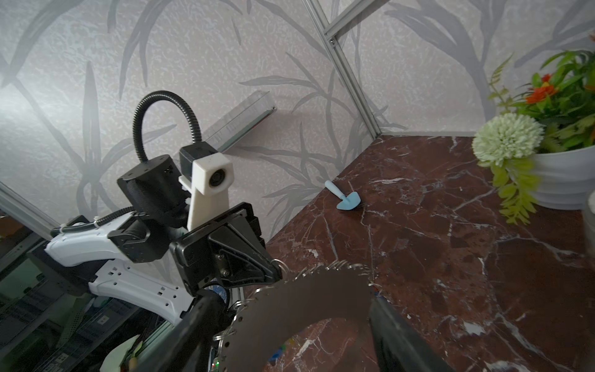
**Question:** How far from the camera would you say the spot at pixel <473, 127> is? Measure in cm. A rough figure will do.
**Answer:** Around 55 centimetres

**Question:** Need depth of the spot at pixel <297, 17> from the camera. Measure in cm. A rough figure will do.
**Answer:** Around 71 centimetres

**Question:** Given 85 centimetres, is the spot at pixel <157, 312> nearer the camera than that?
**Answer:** Yes

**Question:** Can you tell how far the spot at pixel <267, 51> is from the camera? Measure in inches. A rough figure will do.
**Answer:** Around 28 inches

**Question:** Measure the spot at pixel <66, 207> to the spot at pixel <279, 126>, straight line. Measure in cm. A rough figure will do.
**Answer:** Around 69 centimetres

